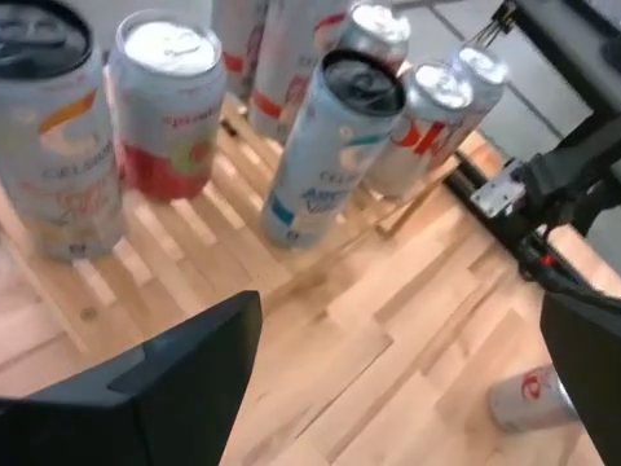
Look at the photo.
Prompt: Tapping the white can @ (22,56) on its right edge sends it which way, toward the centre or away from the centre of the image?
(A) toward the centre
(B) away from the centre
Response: (B) away from the centre

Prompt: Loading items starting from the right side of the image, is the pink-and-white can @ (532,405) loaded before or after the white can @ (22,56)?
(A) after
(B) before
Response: (B) before

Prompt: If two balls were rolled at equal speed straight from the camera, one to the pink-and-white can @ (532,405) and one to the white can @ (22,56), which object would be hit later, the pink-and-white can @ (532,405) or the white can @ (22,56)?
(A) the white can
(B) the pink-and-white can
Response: (B) the pink-and-white can

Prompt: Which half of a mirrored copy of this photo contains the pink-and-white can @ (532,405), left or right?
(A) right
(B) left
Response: (B) left

